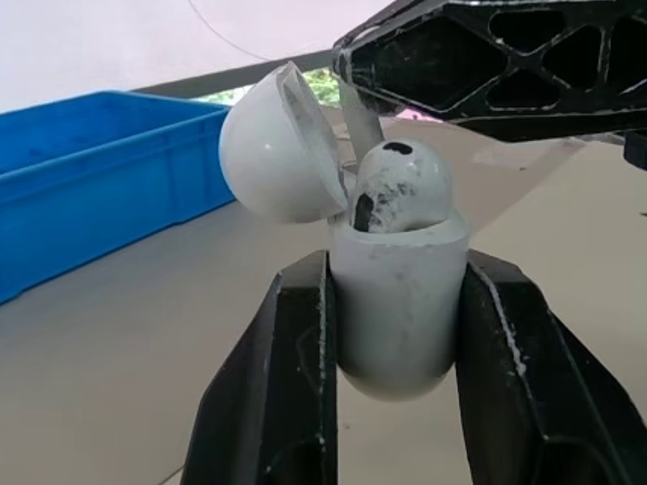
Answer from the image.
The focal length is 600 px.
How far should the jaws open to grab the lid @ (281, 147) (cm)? 1.6 cm
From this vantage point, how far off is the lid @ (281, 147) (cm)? 7.9 cm
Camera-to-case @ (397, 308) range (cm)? 7.9 cm
